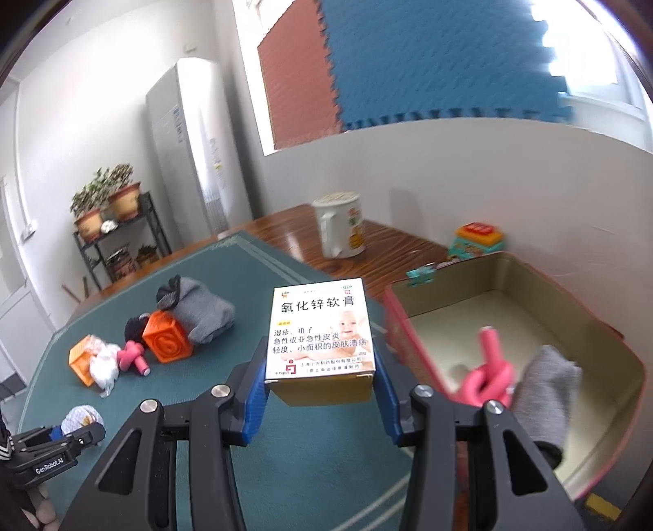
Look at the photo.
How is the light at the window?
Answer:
Very bright, overexposed
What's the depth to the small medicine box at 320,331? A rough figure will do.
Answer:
0.10 metres
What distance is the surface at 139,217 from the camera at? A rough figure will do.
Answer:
1.23 metres
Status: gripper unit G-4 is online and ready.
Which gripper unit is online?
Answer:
Gripper unit G-4 is online.
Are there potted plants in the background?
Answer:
Yes, potted plants stand on a dark shelf.
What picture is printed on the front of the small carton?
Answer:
It shows a baby.
